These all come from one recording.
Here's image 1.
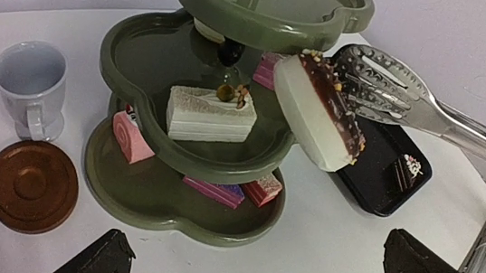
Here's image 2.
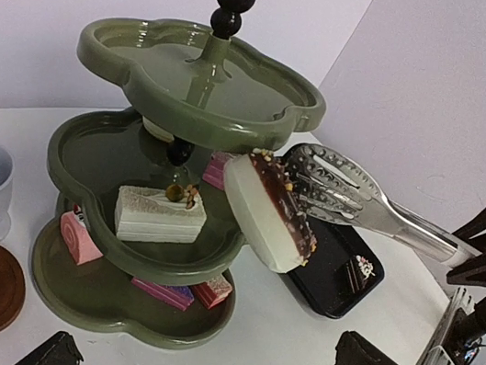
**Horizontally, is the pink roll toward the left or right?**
Left

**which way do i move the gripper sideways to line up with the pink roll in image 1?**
Left

